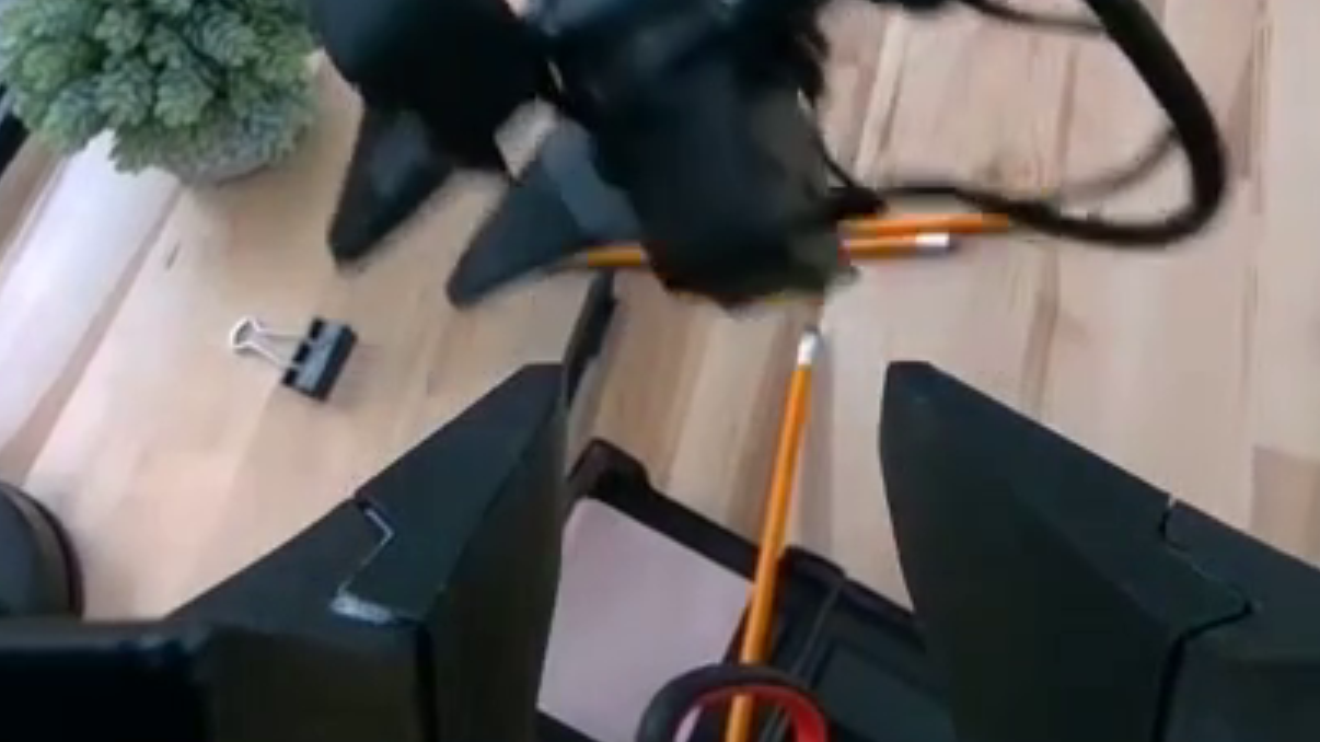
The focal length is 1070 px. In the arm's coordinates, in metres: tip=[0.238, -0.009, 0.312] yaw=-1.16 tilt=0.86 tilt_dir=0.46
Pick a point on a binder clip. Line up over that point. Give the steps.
Binder clip: pixel (293, 346)
Where the gripper would land: (734, 665)
Error right in the picture ≈ -0.188 m
Error up in the picture ≈ 0.152 m
Picture right, in the arm's axes = (cos(yaw), sin(yaw)) = (cos(-1.16), sin(-1.16)) = (0.399, -0.917)
Picture up, in the arm's axes = (-sin(yaw), cos(yaw)) = (0.917, 0.399)
Move = error right * picture right + error up * picture up = -0.188 * (0.399, -0.917) + 0.152 * (0.917, 0.399) = (0.064, 0.233) m
Target = tip + move = (0.238, -0.009) + (0.064, 0.233) = (0.302, 0.224) m
Distance to move = sqrt(0.064^2 + 0.233^2) = 0.242 m
Lined up to begin with (within 0.02 m)? 0.242 >= 0.02, so no
